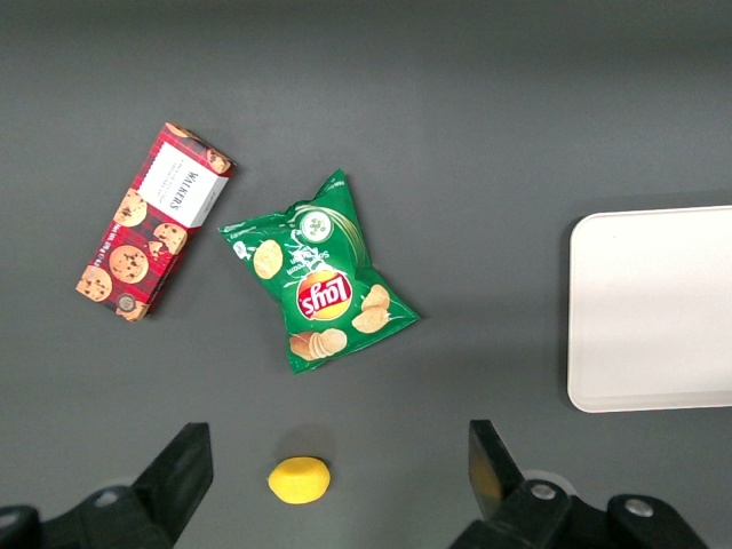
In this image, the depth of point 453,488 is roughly 60 centimeters.
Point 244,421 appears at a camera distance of 58 centimeters.
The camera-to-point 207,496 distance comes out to 61 centimeters.
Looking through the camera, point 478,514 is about 62 centimeters away.
